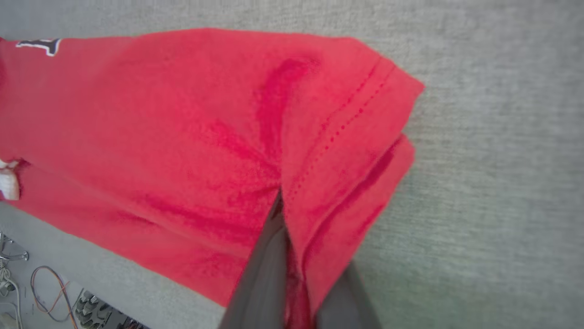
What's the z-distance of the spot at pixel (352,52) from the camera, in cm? I'd estimate 8.3 cm.
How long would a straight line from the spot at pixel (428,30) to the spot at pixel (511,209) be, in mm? It comes to 68 mm.
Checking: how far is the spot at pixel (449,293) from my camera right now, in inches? Roughly 3.2 in.
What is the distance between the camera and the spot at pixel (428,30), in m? Looks like 0.078 m.
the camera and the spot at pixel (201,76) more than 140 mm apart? no
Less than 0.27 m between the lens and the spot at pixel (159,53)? yes
